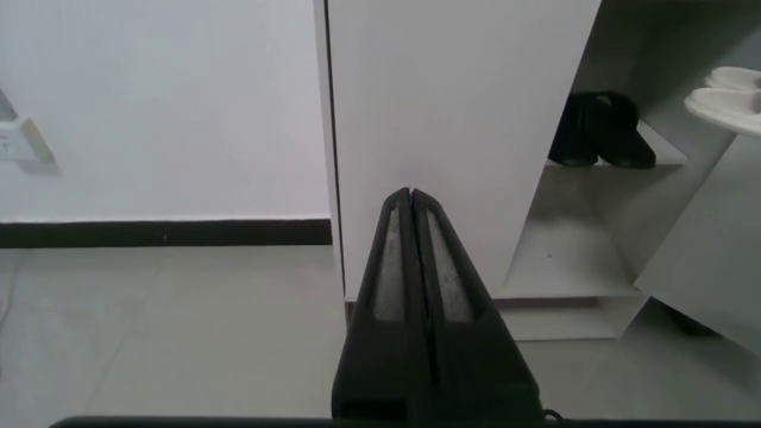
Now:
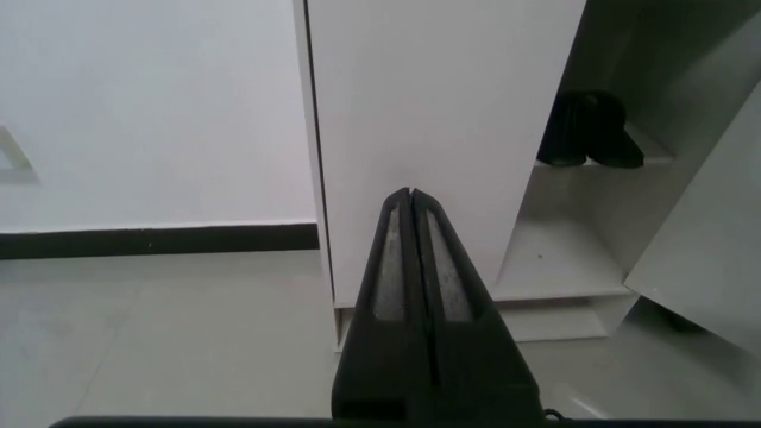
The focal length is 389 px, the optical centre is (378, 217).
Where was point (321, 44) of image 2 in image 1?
[339, 44]
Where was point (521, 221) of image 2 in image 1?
[531, 220]
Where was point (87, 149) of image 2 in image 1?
[107, 142]
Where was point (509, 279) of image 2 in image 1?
[517, 278]
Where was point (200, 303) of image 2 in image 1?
[213, 295]
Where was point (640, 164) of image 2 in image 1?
[651, 165]
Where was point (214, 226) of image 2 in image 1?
[228, 220]
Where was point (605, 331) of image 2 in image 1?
[613, 332]
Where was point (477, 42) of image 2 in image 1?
[491, 43]
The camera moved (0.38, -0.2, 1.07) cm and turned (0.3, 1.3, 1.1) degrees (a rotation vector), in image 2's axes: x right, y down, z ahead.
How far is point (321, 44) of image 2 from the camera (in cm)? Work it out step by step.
Same point in image 1: (339, 44)
Lens distortion: small
Without the rotation = (339, 44) rotated by (-0.3, -1.3, -1.1) degrees = (327, 47)
Disparity in x = 327 - 321 = 6 px, too small to triangulate
Estimated depth ≈ 35.1 cm
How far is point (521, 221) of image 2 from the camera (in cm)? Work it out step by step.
Same point in image 1: (531, 220)
Lens distortion: small
Without the rotation = (531, 220) rotated by (-0.3, -1.3, -1.1) degrees = (521, 219)
Disparity in y = 219 - 221 = -2 px, too small to triangulate
Estimated depth ≈ 78.2 cm
